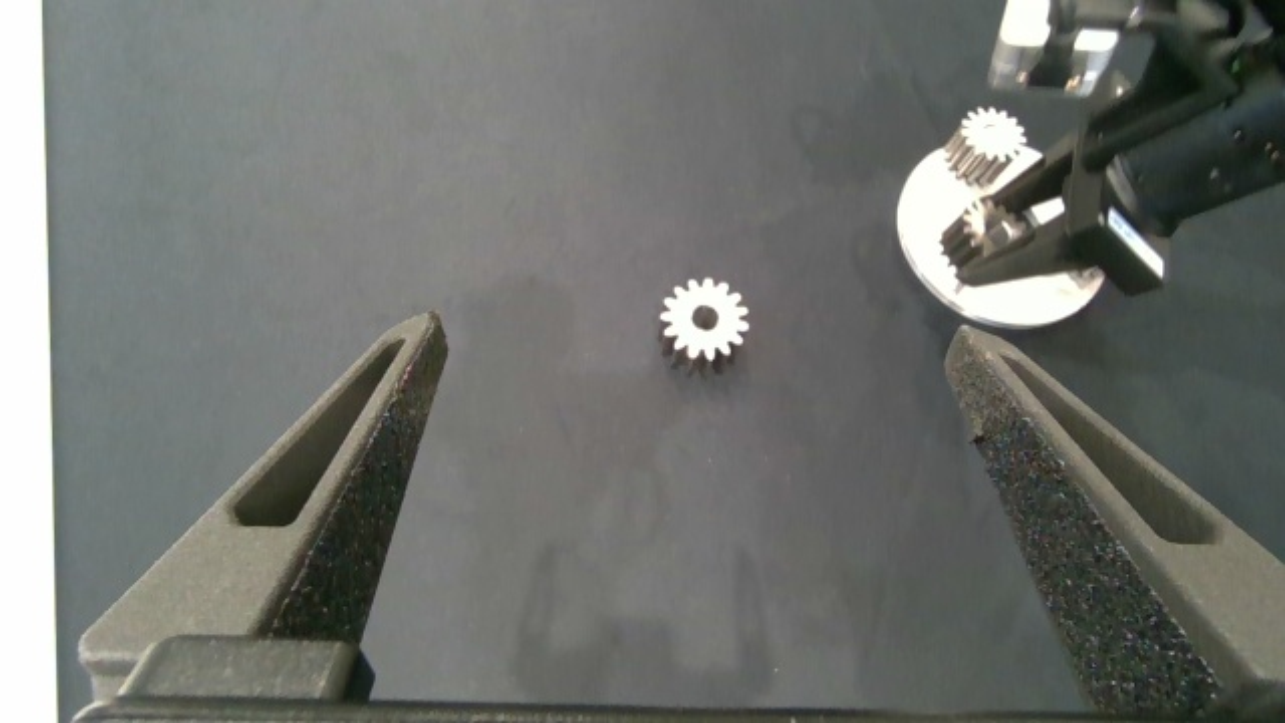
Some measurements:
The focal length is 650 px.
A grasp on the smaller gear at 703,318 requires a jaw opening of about 0.05 m.
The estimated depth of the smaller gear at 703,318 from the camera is 0.39 m.
